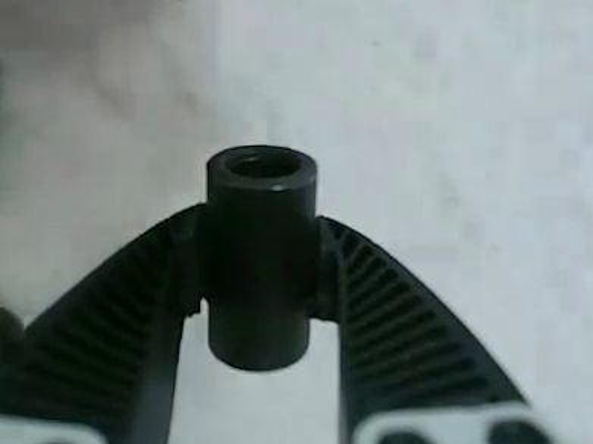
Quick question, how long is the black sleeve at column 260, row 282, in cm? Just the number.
4.0
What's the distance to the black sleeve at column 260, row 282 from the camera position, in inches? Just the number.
4.5
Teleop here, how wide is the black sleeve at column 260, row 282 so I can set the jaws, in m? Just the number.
0.020
